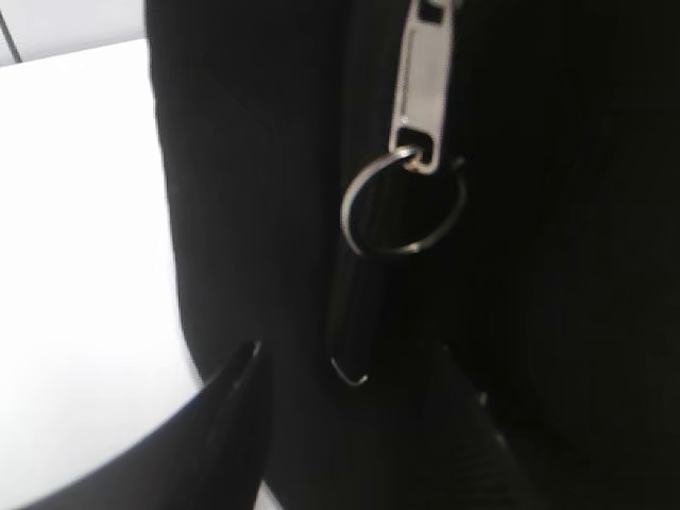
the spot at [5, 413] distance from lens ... 7.8 in
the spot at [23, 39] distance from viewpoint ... 15.8 in
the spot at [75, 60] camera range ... 15.4 in
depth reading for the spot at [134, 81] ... 14.7 in
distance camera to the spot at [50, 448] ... 7.5 in
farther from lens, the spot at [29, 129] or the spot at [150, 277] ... the spot at [29, 129]
